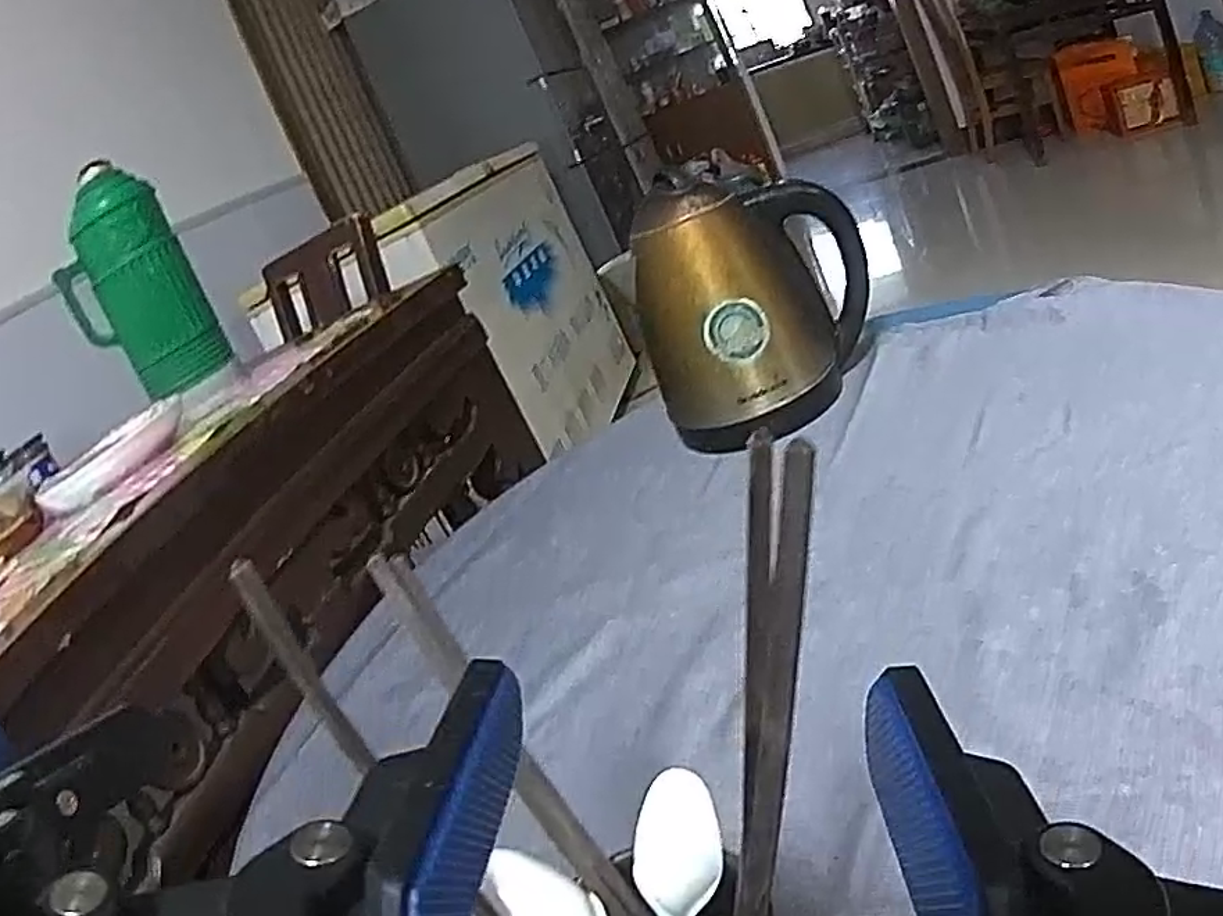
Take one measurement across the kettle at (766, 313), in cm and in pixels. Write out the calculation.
Real size ≈ 19.0 cm
Endpoints: (639, 319), (866, 310)
Size in the image = √((866 − 639)² + (319 − 310)²) = 227 px
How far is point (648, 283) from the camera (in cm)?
66.4
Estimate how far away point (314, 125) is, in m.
2.409
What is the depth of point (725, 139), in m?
4.332
